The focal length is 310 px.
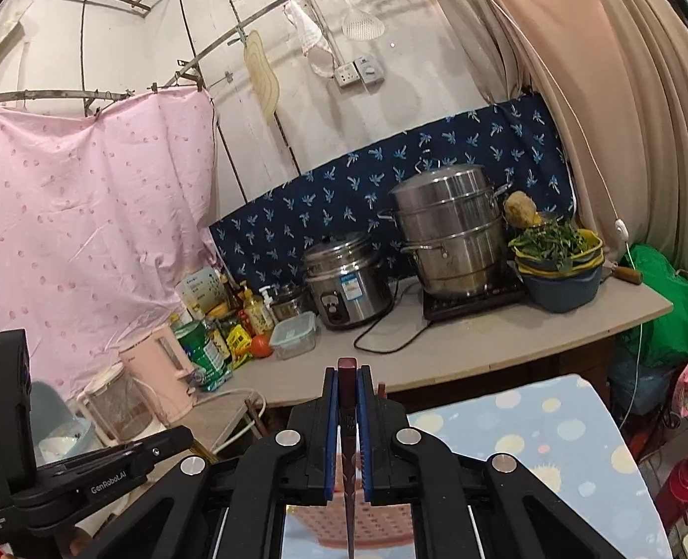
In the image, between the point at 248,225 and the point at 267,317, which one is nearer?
the point at 267,317

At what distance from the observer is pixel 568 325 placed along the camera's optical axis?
530 mm

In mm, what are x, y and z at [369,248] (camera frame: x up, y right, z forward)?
(94, 77, 940)

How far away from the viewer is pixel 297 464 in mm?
66

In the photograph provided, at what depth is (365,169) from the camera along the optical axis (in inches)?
41.22

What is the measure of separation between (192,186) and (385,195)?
79.9 cm

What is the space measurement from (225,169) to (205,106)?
1.078ft

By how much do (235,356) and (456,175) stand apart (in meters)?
0.885

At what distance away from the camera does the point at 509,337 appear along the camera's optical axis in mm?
597

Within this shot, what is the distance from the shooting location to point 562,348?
1.610 feet

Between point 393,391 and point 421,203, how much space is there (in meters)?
0.435

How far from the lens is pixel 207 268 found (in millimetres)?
1273

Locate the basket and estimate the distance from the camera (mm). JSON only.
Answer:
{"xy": [361, 524], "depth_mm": 279}

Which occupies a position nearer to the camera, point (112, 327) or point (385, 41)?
point (112, 327)

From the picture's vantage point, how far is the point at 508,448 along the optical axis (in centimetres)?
36.7

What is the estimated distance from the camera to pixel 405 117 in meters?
1.061

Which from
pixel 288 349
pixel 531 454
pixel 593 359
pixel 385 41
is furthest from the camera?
pixel 385 41

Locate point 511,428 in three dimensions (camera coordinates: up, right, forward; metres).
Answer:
(-0.235, 0.271, 0.399)
